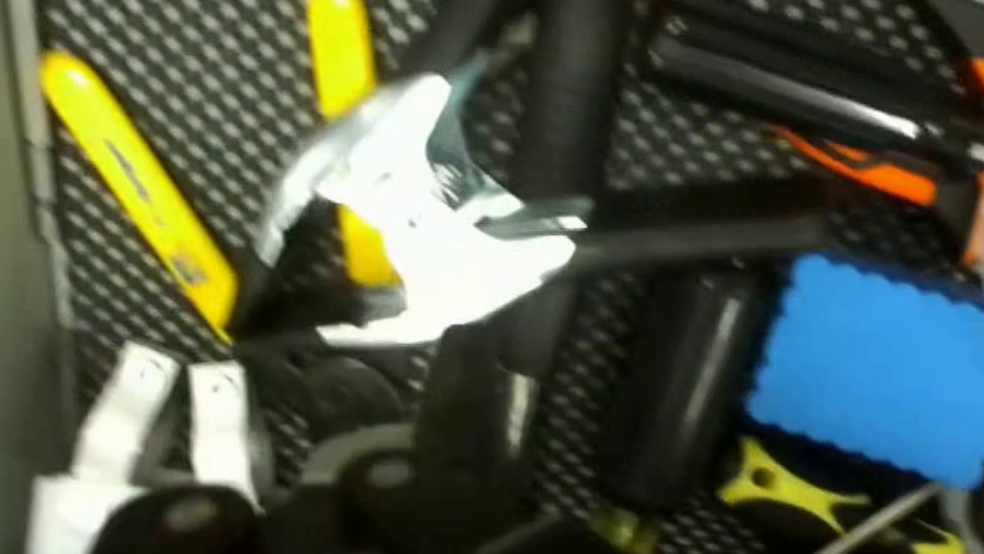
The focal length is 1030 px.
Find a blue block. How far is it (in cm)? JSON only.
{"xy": [881, 384], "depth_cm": 25.7}
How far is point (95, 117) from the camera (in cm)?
25.2
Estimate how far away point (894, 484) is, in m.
0.28
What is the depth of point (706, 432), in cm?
26.4
